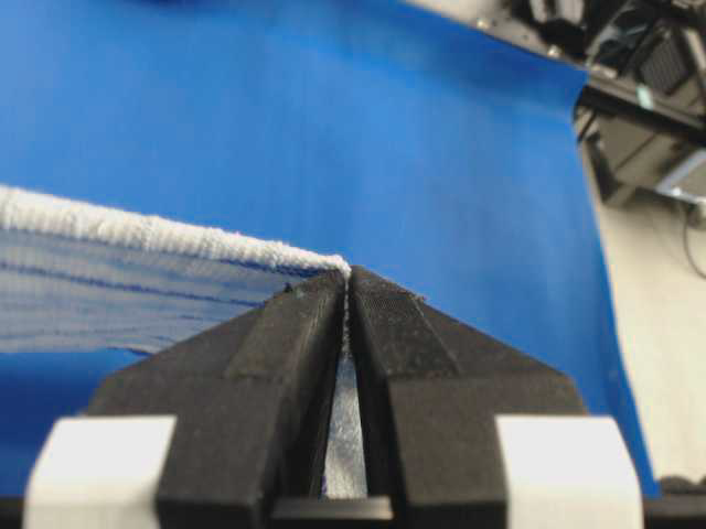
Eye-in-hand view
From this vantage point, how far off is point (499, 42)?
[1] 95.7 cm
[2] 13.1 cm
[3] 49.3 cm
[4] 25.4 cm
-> 3
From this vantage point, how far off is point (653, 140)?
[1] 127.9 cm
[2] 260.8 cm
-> 1
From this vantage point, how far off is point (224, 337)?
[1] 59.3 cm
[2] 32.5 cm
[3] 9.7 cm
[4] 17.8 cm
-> 3
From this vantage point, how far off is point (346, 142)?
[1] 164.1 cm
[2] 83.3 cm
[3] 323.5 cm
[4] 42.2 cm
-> 4
